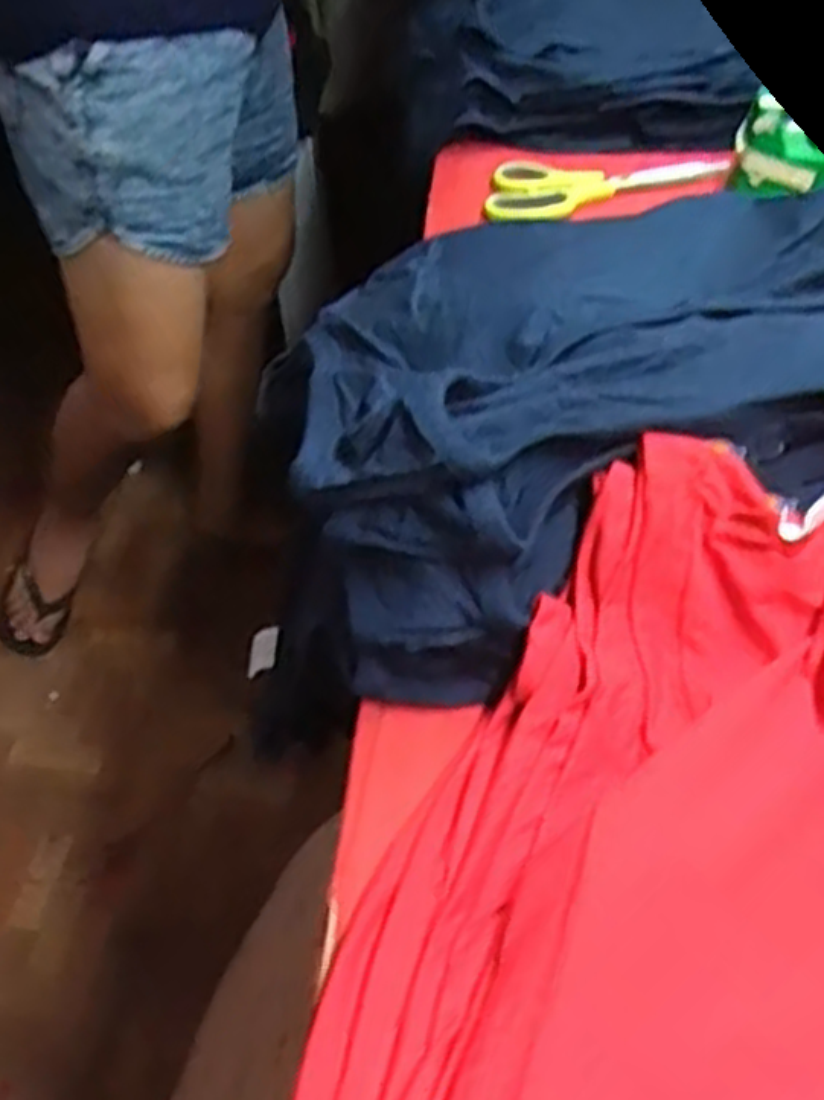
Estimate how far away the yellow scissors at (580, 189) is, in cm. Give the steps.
Edges: (491, 178), (727, 176)
Actual size across the line of sight ≈ 18.2 cm
Size in the image = √((727 − 491)² + (178 − 176)²) = 236 px
Focal length ≈ 1090 px
Distance = focal length × actual size / size in the image = 1090 × 18.2 / 236 = 84.1 cm
